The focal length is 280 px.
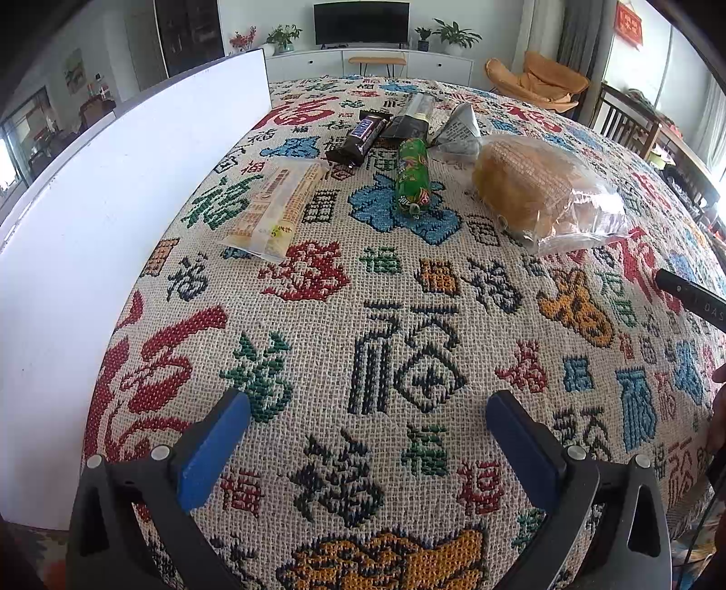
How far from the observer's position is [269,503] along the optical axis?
0.09 meters

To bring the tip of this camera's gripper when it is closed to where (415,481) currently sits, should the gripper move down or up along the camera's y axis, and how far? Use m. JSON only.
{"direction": "down", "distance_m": 0.031}

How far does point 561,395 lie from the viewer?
10.8 centimetres

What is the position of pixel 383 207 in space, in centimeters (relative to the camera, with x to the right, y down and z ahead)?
(1.0, -6.9, 17.5)

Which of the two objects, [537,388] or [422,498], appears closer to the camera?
[422,498]

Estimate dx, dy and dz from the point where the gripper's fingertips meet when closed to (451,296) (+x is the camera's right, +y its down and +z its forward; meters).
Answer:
(0.043, -0.043, 0.007)

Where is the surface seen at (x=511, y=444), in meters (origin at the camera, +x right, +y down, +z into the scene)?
(0.051, 0.046, 0.081)

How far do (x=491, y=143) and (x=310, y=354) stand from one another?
16.7cm

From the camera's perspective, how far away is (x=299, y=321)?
13.1cm

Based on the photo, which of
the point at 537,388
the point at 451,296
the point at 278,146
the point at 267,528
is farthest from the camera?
the point at 278,146

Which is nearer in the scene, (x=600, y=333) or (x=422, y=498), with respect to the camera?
(x=422, y=498)

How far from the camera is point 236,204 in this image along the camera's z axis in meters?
0.18

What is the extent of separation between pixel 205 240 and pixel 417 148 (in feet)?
0.54

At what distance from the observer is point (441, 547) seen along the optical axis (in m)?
0.08

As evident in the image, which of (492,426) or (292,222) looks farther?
(292,222)

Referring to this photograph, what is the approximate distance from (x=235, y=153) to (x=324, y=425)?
0.27 m

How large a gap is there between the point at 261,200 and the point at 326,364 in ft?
0.35

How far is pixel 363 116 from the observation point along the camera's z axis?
9.18 inches

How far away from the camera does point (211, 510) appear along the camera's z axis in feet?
0.27

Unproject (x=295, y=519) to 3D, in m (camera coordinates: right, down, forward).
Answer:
(-0.028, 0.081, 0.085)

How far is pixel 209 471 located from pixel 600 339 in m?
0.20

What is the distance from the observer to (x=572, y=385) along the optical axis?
0.11m

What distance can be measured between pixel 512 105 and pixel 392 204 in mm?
440

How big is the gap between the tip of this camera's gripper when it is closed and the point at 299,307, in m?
0.05

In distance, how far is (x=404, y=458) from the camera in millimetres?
99

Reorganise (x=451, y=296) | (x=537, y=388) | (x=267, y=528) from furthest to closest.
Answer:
(x=451, y=296), (x=537, y=388), (x=267, y=528)

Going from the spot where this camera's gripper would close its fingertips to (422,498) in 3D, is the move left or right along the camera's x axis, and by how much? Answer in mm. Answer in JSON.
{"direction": "right", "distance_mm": 22}
